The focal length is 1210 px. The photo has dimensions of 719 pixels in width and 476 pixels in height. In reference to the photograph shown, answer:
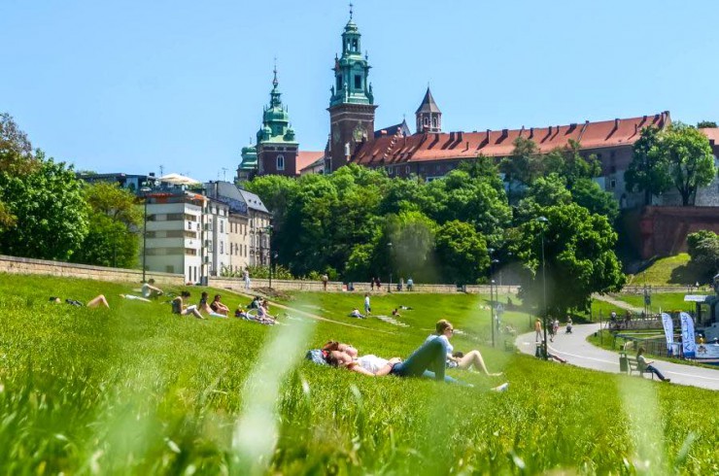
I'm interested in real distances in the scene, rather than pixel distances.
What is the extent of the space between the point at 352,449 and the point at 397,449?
0.13 meters

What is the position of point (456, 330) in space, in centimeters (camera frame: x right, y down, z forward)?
(551, 528, 6875)

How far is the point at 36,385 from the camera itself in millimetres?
4742

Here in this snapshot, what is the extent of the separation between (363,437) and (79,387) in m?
1.24

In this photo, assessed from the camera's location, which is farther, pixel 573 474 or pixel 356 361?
pixel 356 361

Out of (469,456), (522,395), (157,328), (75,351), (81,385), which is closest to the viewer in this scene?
(469,456)

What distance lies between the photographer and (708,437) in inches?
415

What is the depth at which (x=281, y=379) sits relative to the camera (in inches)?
302

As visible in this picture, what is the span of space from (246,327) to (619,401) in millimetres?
13212

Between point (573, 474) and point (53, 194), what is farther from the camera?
point (53, 194)

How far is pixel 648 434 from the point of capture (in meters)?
8.66

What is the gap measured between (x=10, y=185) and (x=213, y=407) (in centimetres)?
7481

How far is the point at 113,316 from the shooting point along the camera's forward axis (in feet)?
79.2

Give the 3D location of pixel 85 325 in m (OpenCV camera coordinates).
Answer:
(-4.20, 1.35, 18.53)

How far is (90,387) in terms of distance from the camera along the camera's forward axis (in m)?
5.43

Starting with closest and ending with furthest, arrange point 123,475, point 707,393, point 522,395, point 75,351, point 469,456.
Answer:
point 123,475 < point 469,456 < point 75,351 < point 522,395 < point 707,393

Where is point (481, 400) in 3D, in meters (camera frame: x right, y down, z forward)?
(1.19, 1.58, 11.75)

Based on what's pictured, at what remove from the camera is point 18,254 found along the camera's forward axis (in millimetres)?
78062

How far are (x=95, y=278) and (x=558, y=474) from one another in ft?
176

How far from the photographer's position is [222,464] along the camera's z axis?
3.03 metres

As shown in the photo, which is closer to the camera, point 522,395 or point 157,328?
point 522,395

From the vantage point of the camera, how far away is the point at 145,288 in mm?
39125

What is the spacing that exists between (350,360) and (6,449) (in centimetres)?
1382
